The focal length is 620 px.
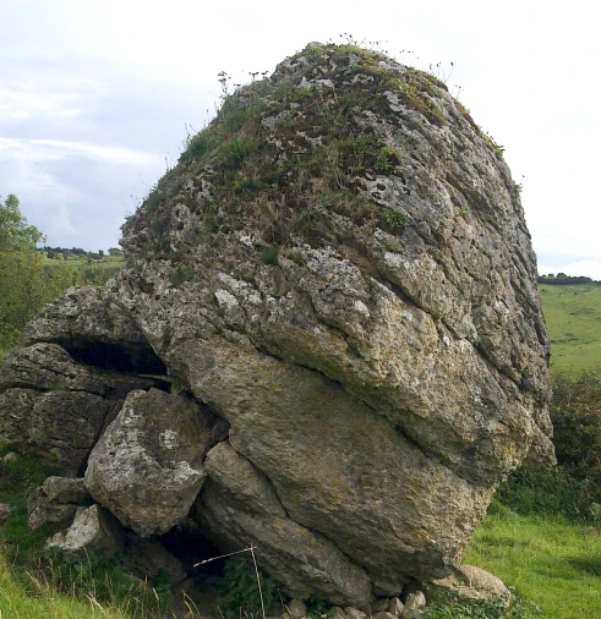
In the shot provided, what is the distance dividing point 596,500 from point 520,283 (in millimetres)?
9063

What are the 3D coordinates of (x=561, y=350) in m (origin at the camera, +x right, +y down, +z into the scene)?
(22.99, 3.64, 55.26)

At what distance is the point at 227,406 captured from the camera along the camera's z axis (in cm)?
1039

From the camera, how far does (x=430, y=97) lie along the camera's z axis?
12154 millimetres

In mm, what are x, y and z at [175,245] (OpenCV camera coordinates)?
(-2316, -1187, 11553)

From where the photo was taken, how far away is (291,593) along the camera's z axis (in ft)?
35.1

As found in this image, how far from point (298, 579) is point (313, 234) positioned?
5.95m

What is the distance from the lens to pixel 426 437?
10.2 metres

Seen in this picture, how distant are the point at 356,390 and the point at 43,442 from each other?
6635mm

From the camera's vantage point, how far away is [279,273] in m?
10.1

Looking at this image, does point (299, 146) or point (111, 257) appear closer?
point (299, 146)

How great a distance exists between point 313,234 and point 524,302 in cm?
474

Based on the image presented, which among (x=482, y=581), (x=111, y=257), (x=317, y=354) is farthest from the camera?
(x=111, y=257)

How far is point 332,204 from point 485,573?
7.39m

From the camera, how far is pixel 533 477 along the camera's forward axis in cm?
1864

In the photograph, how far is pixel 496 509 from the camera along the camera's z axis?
57.0ft

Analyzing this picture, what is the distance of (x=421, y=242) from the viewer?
10.1 meters

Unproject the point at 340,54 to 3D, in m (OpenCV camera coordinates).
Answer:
(0.80, -5.06, 12.64)

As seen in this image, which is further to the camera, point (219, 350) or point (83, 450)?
point (83, 450)

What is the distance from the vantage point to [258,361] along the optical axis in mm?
10077

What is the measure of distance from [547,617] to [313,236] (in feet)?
25.2

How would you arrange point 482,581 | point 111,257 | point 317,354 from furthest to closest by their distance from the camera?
point 111,257 → point 482,581 → point 317,354

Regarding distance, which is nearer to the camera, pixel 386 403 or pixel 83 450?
pixel 386 403
